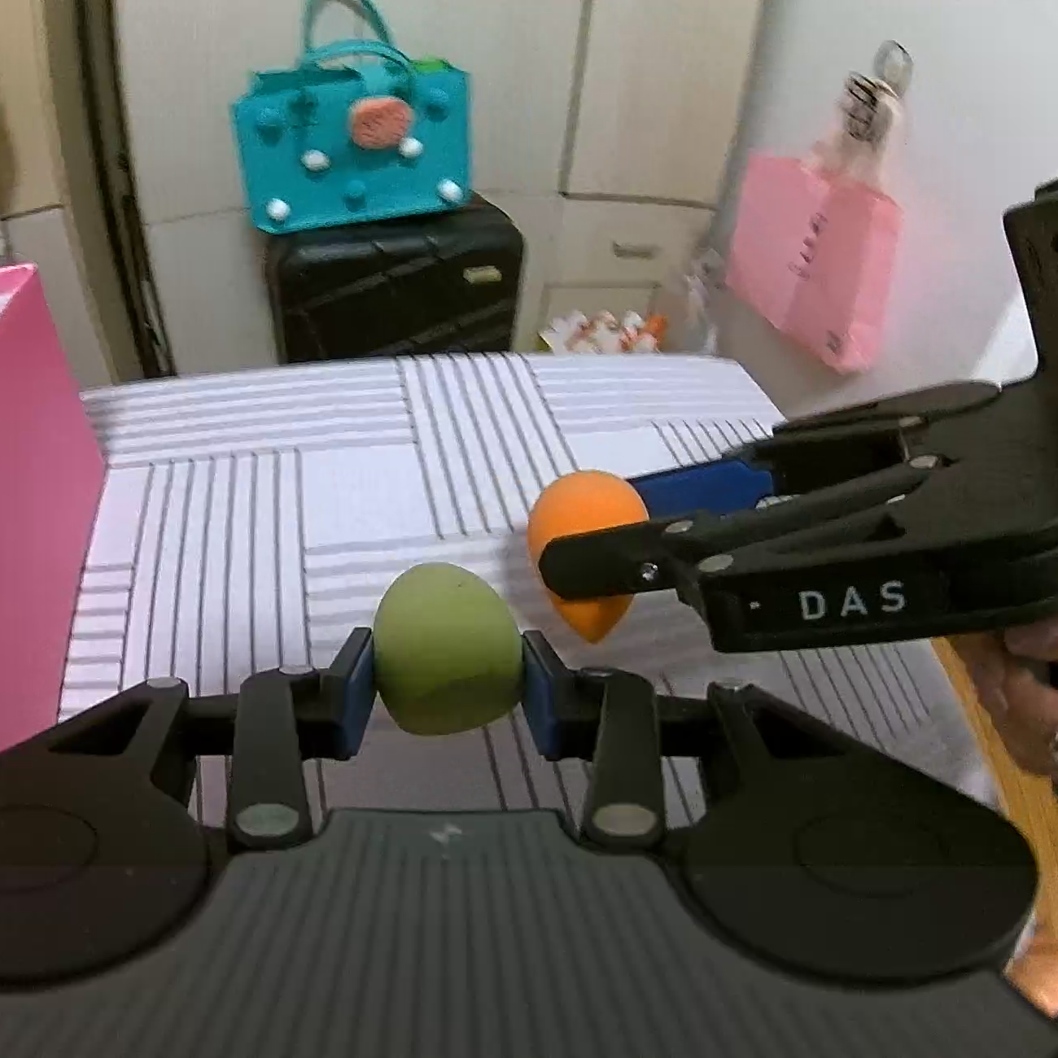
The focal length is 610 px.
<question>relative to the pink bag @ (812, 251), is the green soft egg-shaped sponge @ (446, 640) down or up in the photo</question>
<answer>down</answer>
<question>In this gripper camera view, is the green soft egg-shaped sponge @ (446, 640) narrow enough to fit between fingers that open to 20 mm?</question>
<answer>Nope</answer>
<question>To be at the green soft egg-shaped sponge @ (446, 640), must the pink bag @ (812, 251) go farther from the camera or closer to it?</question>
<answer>closer</answer>
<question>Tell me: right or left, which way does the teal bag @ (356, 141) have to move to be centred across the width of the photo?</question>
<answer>right</answer>
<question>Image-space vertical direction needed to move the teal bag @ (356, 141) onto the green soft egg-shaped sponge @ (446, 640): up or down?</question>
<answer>down</answer>
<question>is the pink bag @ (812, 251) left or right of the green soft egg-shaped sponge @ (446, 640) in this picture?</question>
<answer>right</answer>
